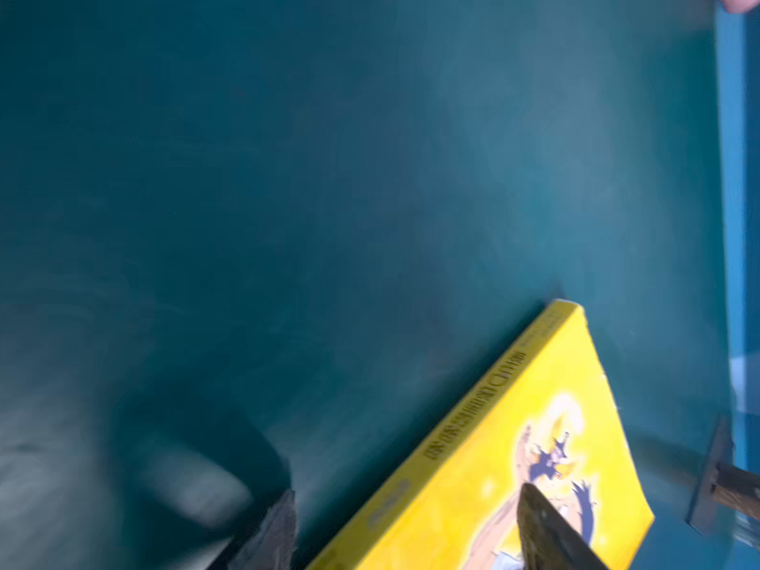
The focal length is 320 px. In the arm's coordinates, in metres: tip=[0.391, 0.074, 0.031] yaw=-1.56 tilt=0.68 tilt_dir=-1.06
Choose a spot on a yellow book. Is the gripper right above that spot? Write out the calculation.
Yellow book: at (524, 444)
Going straight down, the gripper lands at: (377, 439)
Offset right in the image: about 0.060 m
Offset up in the image: about -0.016 m
Image right, in the arm's axes = (cos(yaw), sin(yaw)) = (cos(-1.56), sin(-1.56)) = (0.011, -1.000)
Image up, in the arm's axes = (-sin(yaw), cos(yaw)) = (1.000, 0.011)
Move = offset right * image right + offset up * image up = 0.060 * (0.011, -1.000) + (-0.016) * (1.000, 0.011) = (-0.015, -0.060) m
Goal = tip + move = (0.391, 0.074) + (-0.015, -0.060) = (0.376, 0.014) m
Length of the move = sqrt((-0.015)^2 + (-0.060)^2) = 0.062 m
Lined up (within 0.02 m)? 0.062 >= 0.02, so no
